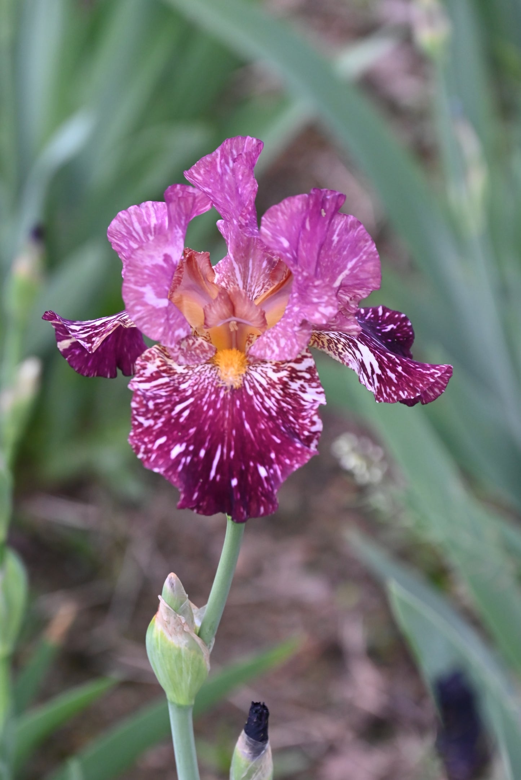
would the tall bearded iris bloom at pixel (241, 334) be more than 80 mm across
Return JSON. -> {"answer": true}
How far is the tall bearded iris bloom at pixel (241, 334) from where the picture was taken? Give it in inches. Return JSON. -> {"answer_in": 15.8}
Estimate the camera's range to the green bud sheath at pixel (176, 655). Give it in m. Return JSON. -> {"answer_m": 0.380}
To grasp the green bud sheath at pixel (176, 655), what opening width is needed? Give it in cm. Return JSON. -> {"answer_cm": 1.9}
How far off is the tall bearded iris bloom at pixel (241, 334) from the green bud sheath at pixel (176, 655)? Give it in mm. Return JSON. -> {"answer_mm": 111}
